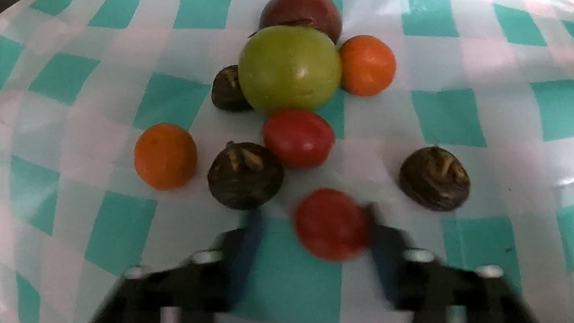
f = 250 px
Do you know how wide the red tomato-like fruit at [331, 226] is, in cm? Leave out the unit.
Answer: 3.4
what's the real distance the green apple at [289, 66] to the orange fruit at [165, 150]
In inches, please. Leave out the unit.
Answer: 3.3
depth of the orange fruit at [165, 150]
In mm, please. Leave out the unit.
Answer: 119
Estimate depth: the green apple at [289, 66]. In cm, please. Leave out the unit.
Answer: 12.8
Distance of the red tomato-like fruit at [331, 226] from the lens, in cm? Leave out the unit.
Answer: 10.1
